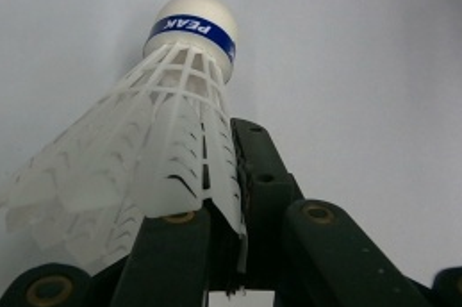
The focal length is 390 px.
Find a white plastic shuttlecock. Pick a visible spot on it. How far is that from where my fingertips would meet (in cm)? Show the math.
Where the fingertips would meet: at (222, 165), depth ~ 11.4 cm
White plastic shuttlecock: at (140, 161), depth ~ 8.7 cm
Forward = object depth - fingertip depth = 8.7 - 11.4 = -2.7 cm
Right of the fingertips ~ -2.1 cm
Down from the fingertips ~ -0.3 cm
Distance = sqrt(forward**2 + right**2 + down**2) = sqrt((-2.7)**2 + (-2.1)**2 + (-0.3)**2) = 3.4 cm
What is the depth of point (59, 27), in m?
0.142
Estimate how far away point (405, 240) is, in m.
0.141
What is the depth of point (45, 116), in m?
0.136
